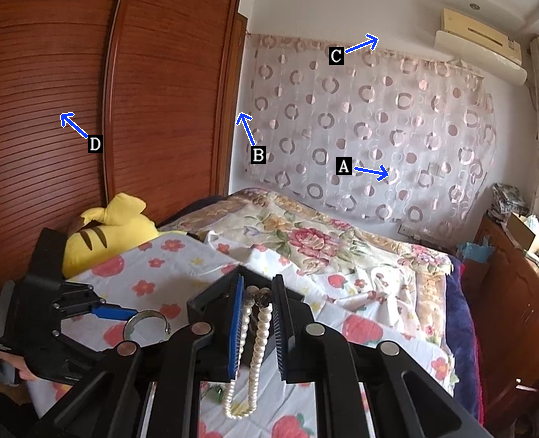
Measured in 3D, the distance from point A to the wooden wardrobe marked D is 2117mm.
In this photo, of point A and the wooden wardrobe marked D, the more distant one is point A.
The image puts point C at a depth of 1460mm.
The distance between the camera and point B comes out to 2223mm.
